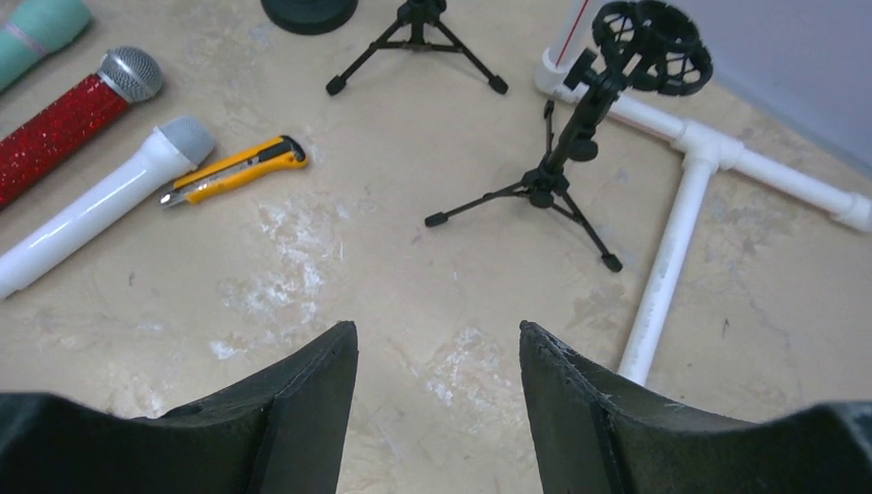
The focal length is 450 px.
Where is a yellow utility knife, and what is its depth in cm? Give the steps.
Location: (277, 154)
Edges: (161, 195), (301, 148)
Apparent size = √((301 − 161)² + (195 − 148)²) = 148 px
Actual size ≈ 14.2 cm
Distance = focal length × actual size ÷ apparent size = 450 × 14.2 ÷ 148 = 43.2 cm
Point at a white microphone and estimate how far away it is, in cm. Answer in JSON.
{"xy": [177, 148], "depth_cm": 40.7}
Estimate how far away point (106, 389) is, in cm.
39.0
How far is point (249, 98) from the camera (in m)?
0.474
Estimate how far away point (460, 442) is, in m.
0.403
